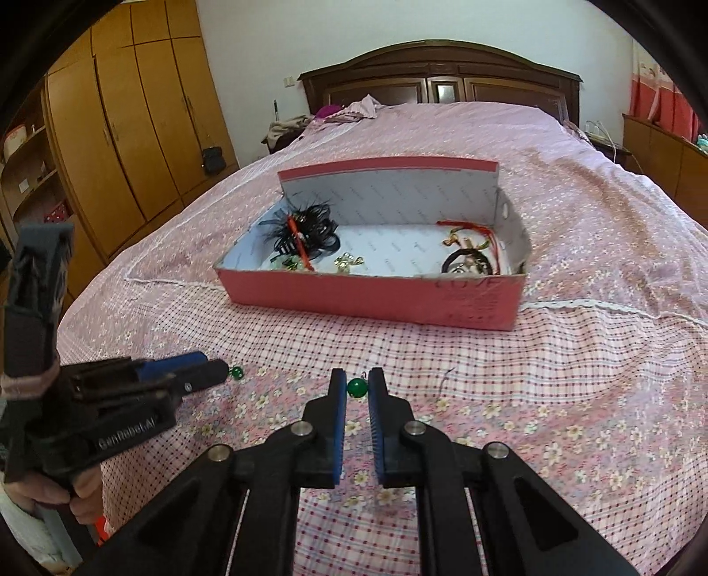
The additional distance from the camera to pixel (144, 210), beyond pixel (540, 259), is 1165mm.
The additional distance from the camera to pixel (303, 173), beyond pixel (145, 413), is 213mm.
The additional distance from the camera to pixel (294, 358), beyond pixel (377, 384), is 95mm.
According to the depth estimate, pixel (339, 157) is 674mm from the camera.
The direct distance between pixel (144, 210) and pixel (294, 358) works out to 1986mm.
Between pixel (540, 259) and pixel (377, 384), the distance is 222mm.
